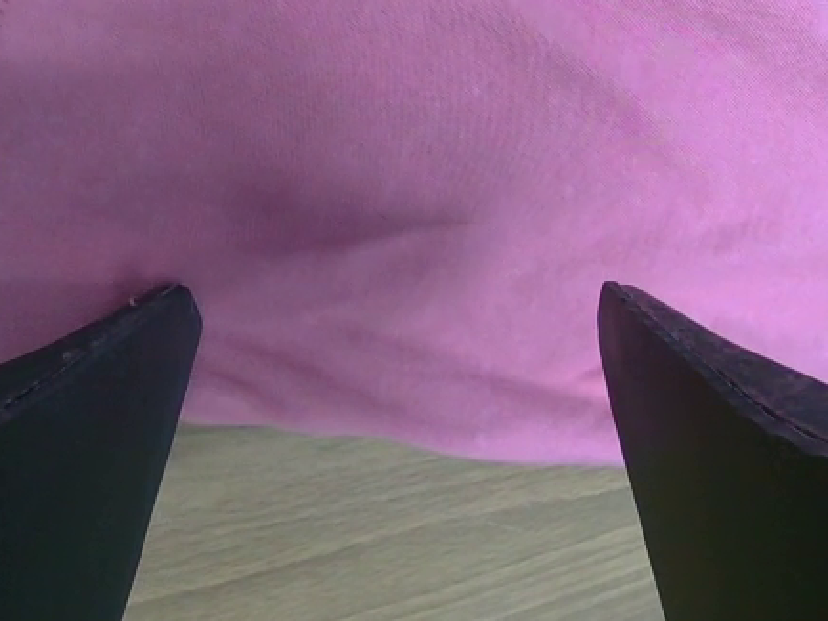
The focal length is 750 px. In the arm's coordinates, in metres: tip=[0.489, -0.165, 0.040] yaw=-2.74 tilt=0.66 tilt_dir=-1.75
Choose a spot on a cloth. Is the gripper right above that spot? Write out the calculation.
Cloth: pixel (394, 48)
Where the gripper would land: (364, 263)
Gap right in the image: about 0.008 m
Gap up in the image: about 0.047 m
Image right, in the arm's axes = (cos(yaw), sin(yaw)) = (cos(-2.74), sin(-2.74)) = (-0.920, -0.391)
Image up, in the arm's axes = (-sin(yaw), cos(yaw)) = (0.391, -0.920)
Move = gap right * image right + gap up * image up = 0.008 * (-0.920, -0.391) + 0.047 * (0.391, -0.920) = (0.011, -0.046) m
New position = tip + move = (0.489, -0.165) + (0.011, -0.046) = (0.500, -0.211) m
Distance to move = sqrt(0.011^2 + (-0.046)^2) = 0.047 m
Lined up (within 0.02 m)? 0.047 >= 0.02, so no
